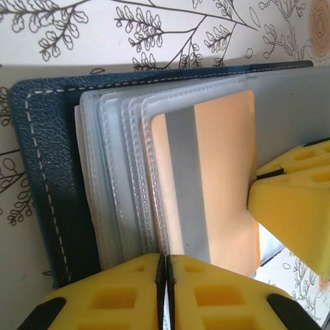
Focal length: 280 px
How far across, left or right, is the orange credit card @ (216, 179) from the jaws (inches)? right 0.7
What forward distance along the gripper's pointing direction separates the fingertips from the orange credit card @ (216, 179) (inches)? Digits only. 0.8
